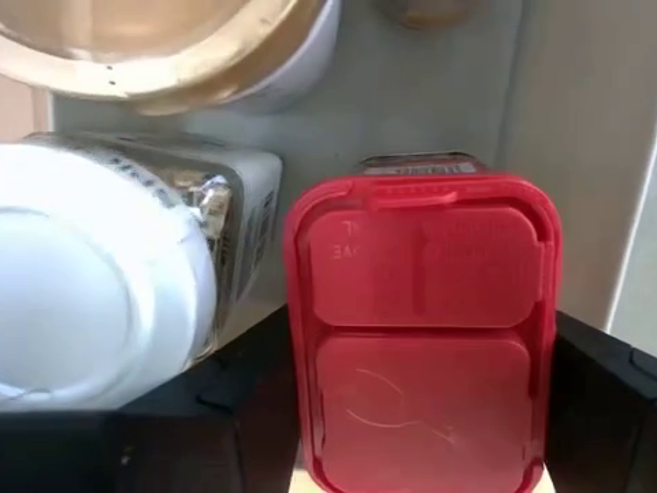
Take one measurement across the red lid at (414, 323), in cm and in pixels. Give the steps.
True size ≈ 4.7 cm
Opposite edges: (290, 323), (556, 323)
Size in pixels = 556 - 290 = 266 px
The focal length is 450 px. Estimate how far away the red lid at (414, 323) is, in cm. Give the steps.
Distance from the camera = focal length · true size / size in pixels = 450 · 4.7 / 266 = 8.0 cm
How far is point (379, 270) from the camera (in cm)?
7.6
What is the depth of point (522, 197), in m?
0.074
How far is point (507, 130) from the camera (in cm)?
16.2
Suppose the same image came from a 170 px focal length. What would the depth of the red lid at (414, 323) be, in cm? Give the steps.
Distance from the camera = focal length · true size / size in pixels = 170 · 4.7 / 266 = 3.0 cm
